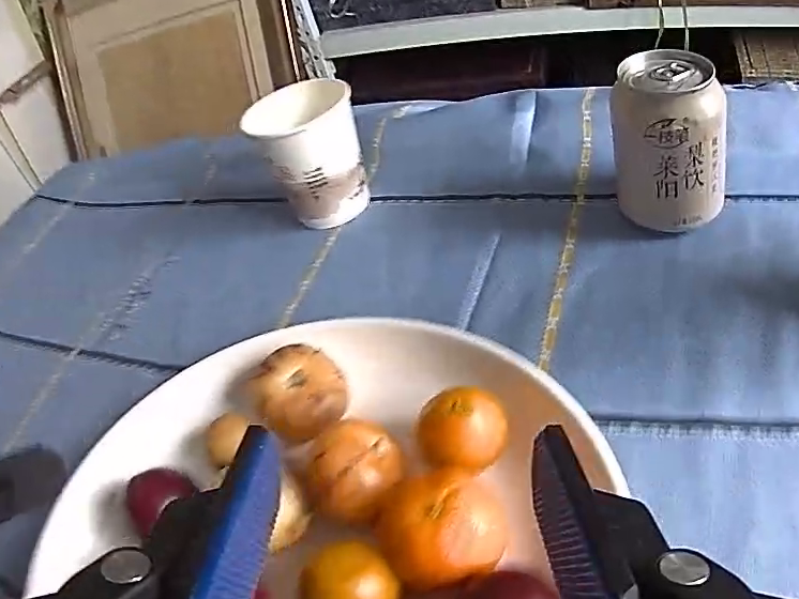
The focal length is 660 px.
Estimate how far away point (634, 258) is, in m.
0.350
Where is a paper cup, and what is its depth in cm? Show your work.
Location: (283, 127)
Edge pixels: (290, 84), (317, 228)
Size in pixels = √((317 - 290)² + (228 - 84)²) = 147 px
Physical size ≈ 10.2 cm
Depth = focal length × physical size / size in pixels = 660 × 10.2 / 147 = 45.8 cm
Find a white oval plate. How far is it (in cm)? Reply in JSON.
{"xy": [395, 365], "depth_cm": 30.5}
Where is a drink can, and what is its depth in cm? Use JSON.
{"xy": [669, 98], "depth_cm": 30.3}
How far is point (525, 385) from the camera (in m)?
0.268
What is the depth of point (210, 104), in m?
1.291
